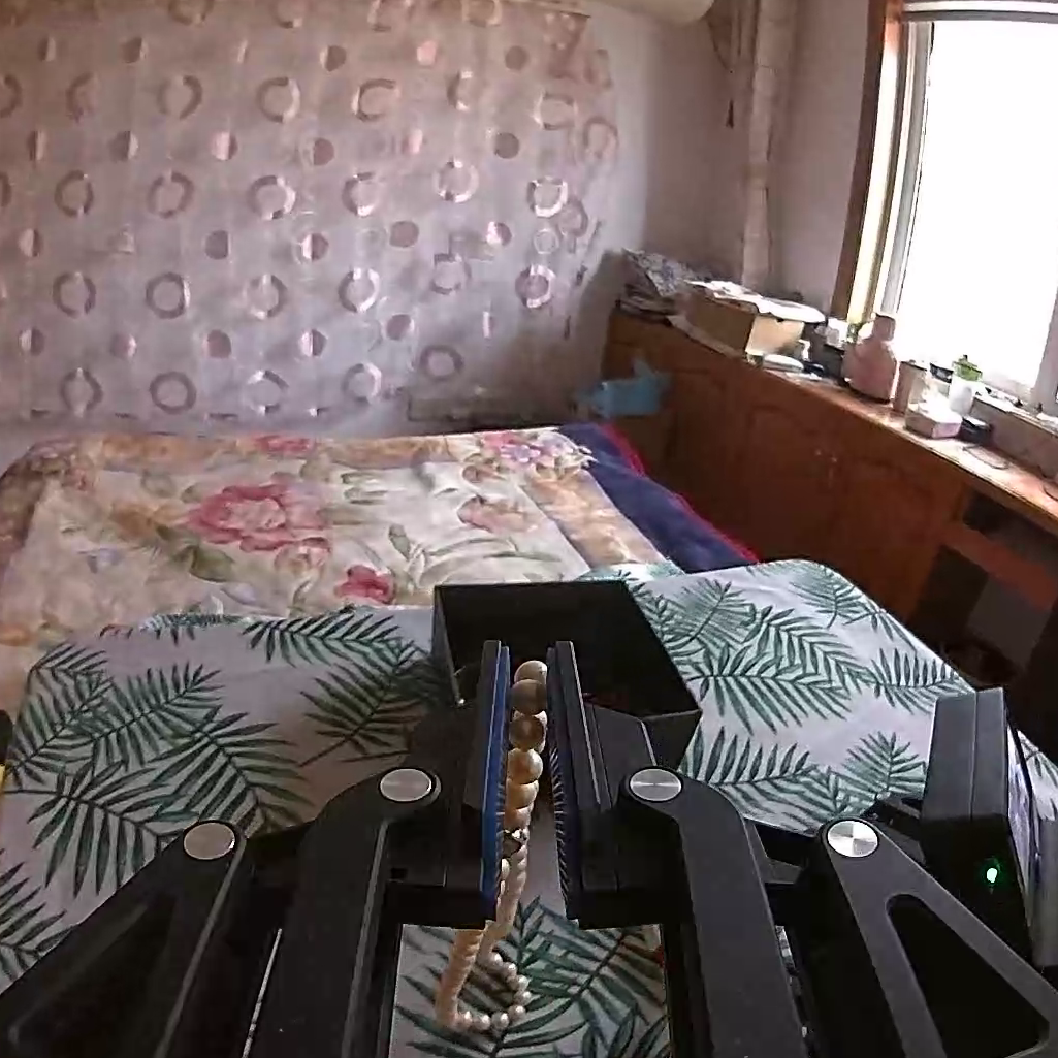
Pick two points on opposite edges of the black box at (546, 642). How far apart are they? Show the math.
Actual size ≈ 15.8 cm
Edge pixels: (435, 606), (687, 688)
Size in the image = sqrt((687 - 435)^2 + (688 - 606)^2) = 265 px
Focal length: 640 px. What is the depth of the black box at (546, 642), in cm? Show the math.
Depth = focal length * actual size / size in the image = 640 * 15.8 / 265 = 38.2 cm
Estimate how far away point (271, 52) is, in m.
1.468
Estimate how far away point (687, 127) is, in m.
2.120
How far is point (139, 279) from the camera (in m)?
1.613
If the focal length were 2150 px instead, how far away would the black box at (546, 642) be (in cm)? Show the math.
Depth = focal length * actual size / size in the image = 2150 * 15.8 / 265 = 128.2 cm
